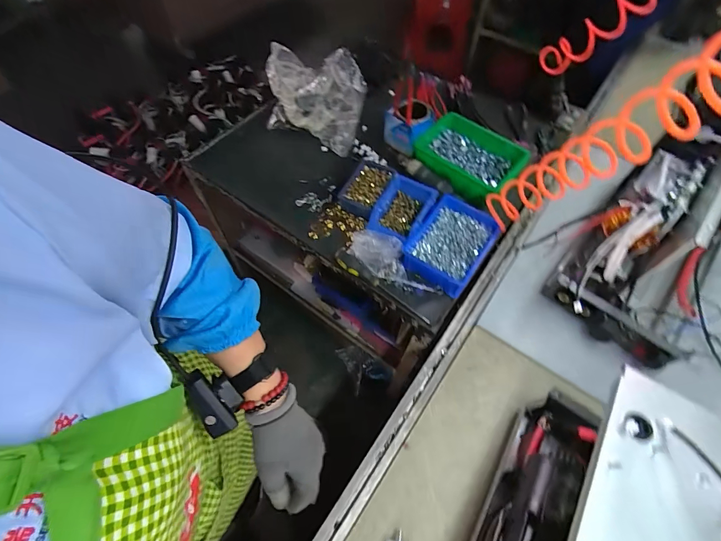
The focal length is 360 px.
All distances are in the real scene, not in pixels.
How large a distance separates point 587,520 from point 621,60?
1468mm

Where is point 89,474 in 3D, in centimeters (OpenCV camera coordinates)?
(-13.2, 9.9, 17.5)

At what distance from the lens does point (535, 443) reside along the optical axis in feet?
1.907

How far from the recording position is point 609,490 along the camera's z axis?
0.377 meters

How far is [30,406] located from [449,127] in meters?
1.009

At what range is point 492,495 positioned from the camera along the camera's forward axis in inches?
22.92

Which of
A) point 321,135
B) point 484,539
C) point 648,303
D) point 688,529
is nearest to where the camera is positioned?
point 688,529

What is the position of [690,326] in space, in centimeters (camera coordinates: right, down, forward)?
(66.8, 11.2, 72.4)

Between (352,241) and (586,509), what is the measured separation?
611 mm

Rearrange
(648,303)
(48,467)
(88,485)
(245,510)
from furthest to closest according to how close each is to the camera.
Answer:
(245,510) → (648,303) → (88,485) → (48,467)

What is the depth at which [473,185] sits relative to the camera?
904 millimetres

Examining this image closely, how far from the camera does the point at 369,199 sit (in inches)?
33.17

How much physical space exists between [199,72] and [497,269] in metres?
1.709

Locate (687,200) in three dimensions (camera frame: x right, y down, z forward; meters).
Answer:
(0.637, -0.136, 0.697)

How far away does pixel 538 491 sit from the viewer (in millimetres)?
501

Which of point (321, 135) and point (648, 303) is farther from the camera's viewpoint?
point (321, 135)

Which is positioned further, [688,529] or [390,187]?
[390,187]

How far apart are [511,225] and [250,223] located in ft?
2.767

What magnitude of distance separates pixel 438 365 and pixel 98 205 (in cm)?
61.1

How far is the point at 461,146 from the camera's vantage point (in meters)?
0.961

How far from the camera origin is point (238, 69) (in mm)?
1832

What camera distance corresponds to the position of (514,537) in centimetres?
48.3

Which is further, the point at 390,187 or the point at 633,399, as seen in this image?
the point at 390,187
